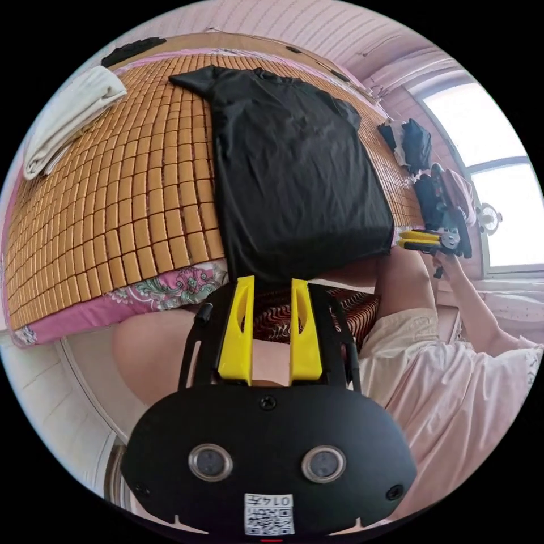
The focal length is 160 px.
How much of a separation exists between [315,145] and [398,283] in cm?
41.3

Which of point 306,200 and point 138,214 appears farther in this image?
point 306,200

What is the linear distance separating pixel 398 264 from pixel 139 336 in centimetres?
60.7

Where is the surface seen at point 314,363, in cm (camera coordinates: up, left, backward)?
(-3.8, -1.8, -6.4)

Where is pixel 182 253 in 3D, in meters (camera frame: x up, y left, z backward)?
(0.032, 0.122, -0.192)

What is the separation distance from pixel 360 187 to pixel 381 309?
0.325m

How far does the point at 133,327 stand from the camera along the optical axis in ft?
0.547

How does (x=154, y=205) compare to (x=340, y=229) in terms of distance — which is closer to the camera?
(x=154, y=205)

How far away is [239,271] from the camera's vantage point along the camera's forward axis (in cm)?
23.5

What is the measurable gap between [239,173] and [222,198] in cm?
5.9

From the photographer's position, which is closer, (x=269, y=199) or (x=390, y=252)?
(x=269, y=199)

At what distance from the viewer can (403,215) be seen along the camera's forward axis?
458mm

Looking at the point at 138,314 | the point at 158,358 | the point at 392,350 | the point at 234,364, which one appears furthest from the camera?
the point at 392,350

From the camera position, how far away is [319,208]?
0.287 m

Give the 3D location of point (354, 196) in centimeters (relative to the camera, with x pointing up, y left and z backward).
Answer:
(19.9, -19.7, -33.4)

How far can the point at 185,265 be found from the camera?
0.194 m

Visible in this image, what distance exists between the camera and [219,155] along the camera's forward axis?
0.679 feet

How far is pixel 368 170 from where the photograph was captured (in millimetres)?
373

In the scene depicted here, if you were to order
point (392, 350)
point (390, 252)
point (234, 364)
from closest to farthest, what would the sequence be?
point (234, 364), point (392, 350), point (390, 252)

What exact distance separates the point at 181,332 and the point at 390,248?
0.582 metres

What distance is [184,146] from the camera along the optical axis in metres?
0.187

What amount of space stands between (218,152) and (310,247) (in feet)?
0.759

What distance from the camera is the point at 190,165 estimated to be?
19.3cm
